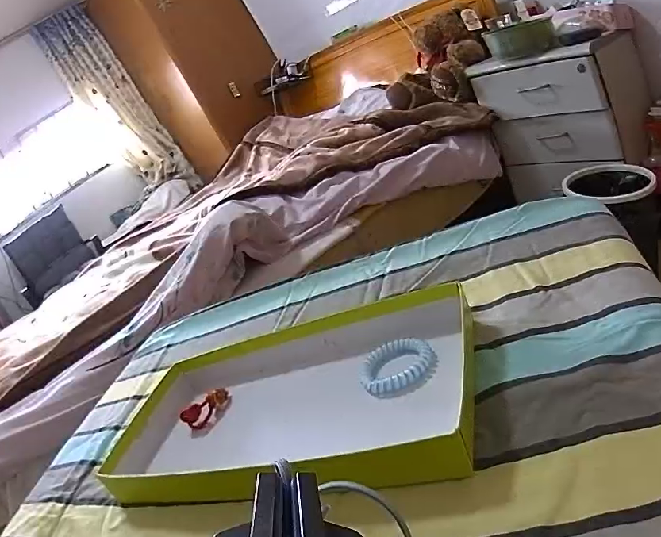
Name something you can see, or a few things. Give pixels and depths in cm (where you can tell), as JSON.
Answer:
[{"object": "bin", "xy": [609, 186]}, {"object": "box", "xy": [377, 462], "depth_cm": 23.5}, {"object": "rumpled quilt", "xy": [205, 214]}]

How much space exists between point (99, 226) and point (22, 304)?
69.8 cm

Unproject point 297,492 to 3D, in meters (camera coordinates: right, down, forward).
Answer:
(-0.007, 0.052, 0.105)

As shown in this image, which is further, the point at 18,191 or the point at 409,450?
the point at 18,191

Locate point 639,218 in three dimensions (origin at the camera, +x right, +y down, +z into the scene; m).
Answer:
(0.700, -0.147, 0.951)

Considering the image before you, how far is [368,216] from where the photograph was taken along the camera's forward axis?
1147 mm

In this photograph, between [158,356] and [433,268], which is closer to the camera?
[433,268]

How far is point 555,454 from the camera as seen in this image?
0.214 meters

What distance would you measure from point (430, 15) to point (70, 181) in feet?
7.673

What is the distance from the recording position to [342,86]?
2275 mm

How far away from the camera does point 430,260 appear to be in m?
0.468

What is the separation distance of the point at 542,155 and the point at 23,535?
4.545 feet

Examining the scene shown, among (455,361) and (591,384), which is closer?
(591,384)

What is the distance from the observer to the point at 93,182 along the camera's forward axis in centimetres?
286.4

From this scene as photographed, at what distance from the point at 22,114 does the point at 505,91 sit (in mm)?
2796

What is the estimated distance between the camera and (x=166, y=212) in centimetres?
256.3

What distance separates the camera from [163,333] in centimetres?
63.1

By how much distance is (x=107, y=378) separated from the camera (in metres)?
0.791
